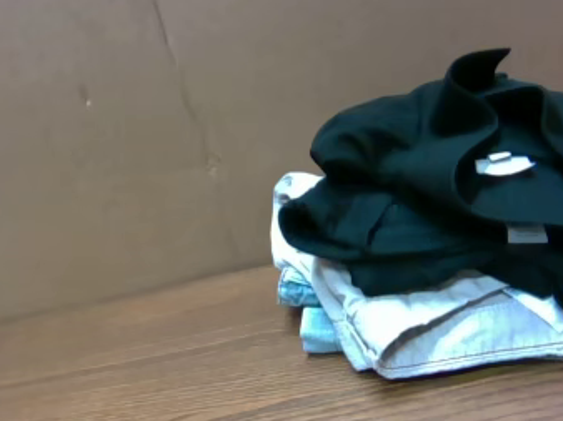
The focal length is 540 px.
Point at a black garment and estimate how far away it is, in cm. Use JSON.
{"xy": [403, 217], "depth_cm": 36.6}
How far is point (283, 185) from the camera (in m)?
0.549
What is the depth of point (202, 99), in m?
0.554
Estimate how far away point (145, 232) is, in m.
0.639
